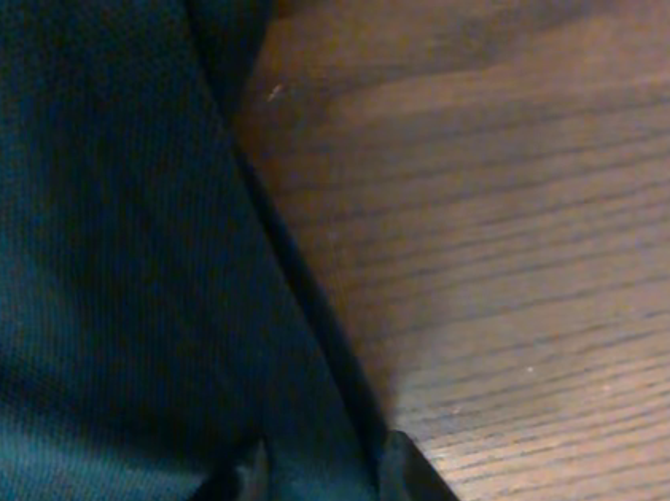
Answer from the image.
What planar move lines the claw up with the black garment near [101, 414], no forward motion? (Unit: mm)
38 to the left / 14 up
